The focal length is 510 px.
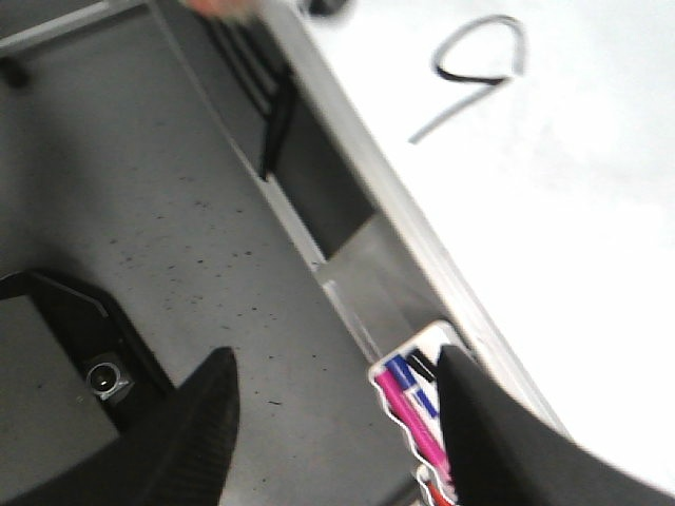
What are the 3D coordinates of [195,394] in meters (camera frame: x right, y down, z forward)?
(-0.026, 0.028, 0.094)

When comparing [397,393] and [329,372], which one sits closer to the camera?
[397,393]

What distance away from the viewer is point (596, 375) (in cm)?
28.3

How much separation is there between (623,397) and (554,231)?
0.319 feet

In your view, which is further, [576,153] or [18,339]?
[18,339]

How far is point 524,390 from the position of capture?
304mm

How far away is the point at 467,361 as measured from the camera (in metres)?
0.110

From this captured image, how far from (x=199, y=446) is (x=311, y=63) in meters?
0.272

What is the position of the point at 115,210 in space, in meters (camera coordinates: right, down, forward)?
(-0.468, -0.065, 1.076)

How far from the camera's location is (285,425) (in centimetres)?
104.9

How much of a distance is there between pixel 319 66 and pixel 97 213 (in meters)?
0.895

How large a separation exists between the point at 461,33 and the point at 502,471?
0.815 feet

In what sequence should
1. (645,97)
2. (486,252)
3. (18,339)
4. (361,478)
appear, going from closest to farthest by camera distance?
(645,97)
(486,252)
(18,339)
(361,478)

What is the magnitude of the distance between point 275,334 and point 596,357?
2.823 feet

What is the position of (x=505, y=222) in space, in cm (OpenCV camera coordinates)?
(9.1, -1.1, 28.7)

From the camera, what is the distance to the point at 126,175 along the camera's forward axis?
109.7 cm

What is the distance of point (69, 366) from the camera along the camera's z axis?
0.815m

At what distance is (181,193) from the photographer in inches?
43.85

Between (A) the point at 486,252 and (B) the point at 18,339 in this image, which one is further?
(B) the point at 18,339

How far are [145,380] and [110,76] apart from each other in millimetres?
662

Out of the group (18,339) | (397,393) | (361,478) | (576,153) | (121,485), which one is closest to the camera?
(121,485)

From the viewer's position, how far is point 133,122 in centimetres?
112.6

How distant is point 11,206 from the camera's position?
3.394 feet
